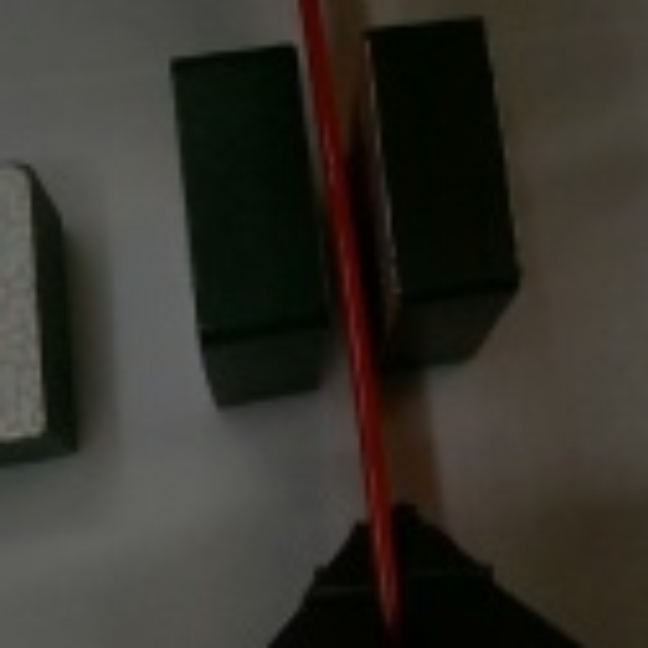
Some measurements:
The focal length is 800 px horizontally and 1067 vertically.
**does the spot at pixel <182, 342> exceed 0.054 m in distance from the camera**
yes

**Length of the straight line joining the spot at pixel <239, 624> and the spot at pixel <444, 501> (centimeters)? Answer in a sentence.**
The Euclidean distance from the spot at pixel <239, 624> to the spot at pixel <444, 501> measures 3.8 cm.

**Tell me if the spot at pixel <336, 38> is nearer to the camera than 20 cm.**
yes

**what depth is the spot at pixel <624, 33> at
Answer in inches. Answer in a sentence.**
The estimated depth of the spot at pixel <624, 33> from the camera is 5.7 in.

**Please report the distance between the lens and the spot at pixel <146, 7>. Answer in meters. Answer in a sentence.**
Along the camera's viewing axis, the spot at pixel <146, 7> is 0.143 m out.

